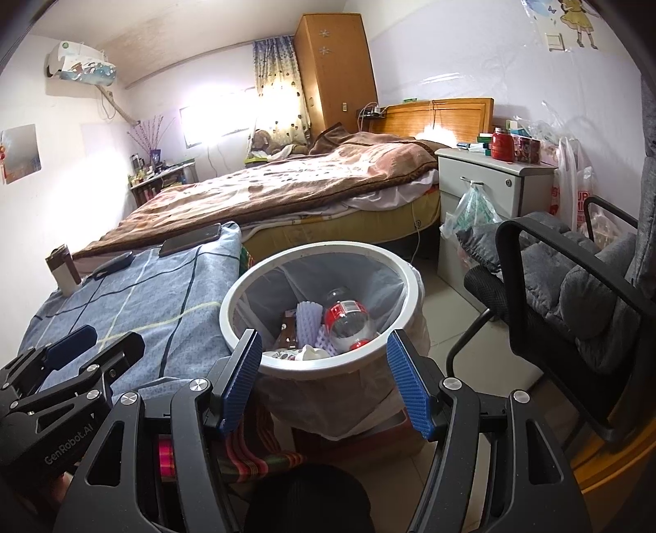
Q1. Can you tell how far the point at (212, 156) is from the camera?
A1. The depth is 101.3 inches.

Q2. For the point at (498, 360) and the point at (438, 110), which is farther from the camera?
A2. The point at (438, 110) is deeper.

Q3. Along the viewing direction, how far away is the point at (128, 419)?
A3. Somewhere near 2.0 inches.

Q4. What is the distance between the camera and the point at (453, 143)?
A4. 43.7 inches, roughly.

